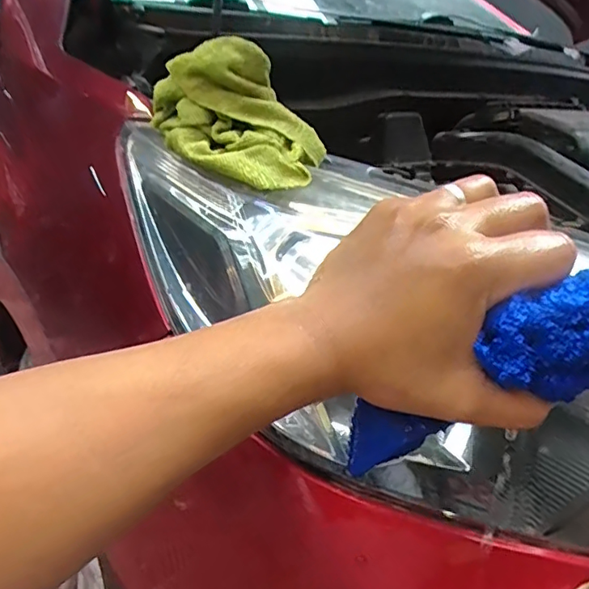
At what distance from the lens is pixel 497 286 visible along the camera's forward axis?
0.24 m

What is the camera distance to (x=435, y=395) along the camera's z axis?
0.26 meters

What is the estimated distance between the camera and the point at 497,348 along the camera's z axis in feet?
0.79

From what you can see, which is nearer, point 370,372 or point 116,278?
point 370,372

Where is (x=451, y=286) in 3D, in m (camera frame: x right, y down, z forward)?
(0.069, -0.004, 0.238)

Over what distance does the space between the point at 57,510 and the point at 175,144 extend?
0.26m

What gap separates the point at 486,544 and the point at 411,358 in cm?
13.9

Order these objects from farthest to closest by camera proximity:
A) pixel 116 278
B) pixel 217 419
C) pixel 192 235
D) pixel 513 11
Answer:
pixel 513 11 > pixel 116 278 > pixel 192 235 > pixel 217 419

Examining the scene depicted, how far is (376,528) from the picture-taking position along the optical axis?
0.32m

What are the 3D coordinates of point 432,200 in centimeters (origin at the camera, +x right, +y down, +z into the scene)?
(7.0, -4.8, 27.7)

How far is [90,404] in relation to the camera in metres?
0.22

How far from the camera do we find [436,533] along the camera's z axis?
0.32m

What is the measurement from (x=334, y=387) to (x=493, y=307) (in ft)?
0.27

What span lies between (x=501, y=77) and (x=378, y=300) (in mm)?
943

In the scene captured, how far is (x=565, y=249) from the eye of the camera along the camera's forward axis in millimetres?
247

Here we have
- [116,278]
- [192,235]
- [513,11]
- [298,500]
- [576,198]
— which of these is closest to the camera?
[298,500]

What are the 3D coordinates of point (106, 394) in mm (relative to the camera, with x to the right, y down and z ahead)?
(-77, 41, 223)

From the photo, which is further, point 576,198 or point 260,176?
point 576,198

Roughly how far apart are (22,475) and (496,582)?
0.856ft

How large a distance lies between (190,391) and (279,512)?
14.7 cm

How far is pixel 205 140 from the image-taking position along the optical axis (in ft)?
1.25

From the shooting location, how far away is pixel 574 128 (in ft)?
2.66
